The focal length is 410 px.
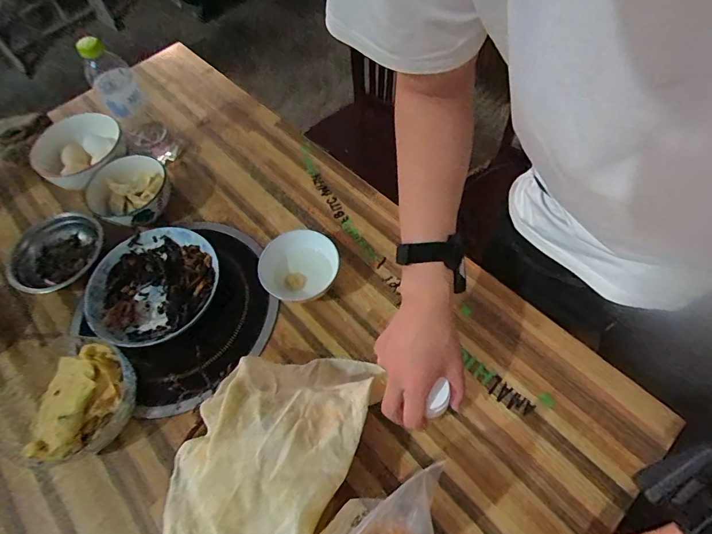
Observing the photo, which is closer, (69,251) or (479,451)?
(479,451)

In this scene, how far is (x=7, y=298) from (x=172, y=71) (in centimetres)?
54.6

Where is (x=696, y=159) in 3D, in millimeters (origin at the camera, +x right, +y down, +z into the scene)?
(200, -63, 239)

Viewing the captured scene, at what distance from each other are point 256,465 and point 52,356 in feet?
1.220

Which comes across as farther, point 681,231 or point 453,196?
point 453,196

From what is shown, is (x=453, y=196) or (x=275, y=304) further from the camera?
(x=275, y=304)

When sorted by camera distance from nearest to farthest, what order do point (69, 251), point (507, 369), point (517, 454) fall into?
point (517, 454)
point (507, 369)
point (69, 251)

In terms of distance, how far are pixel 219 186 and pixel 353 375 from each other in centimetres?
42.2

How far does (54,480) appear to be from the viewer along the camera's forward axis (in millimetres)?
523

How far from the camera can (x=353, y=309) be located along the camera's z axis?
59.7 centimetres

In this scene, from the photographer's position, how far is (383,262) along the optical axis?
63.2 centimetres

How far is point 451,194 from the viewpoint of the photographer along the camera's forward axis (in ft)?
1.433

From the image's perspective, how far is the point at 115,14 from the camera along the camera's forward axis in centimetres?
220.5

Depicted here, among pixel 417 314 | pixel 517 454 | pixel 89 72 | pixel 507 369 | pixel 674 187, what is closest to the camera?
pixel 674 187

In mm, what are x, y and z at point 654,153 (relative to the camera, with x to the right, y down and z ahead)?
(184, -70, 251)

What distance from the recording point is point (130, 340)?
586 mm

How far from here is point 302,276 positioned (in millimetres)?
608

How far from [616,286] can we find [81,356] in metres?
0.677

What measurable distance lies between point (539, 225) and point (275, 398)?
36.3 cm

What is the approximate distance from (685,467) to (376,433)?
0.304m

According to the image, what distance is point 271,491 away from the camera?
1.306 ft

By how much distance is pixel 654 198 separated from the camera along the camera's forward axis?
0.276m

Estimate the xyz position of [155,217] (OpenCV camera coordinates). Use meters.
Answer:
(-0.333, -0.083, 0.678)
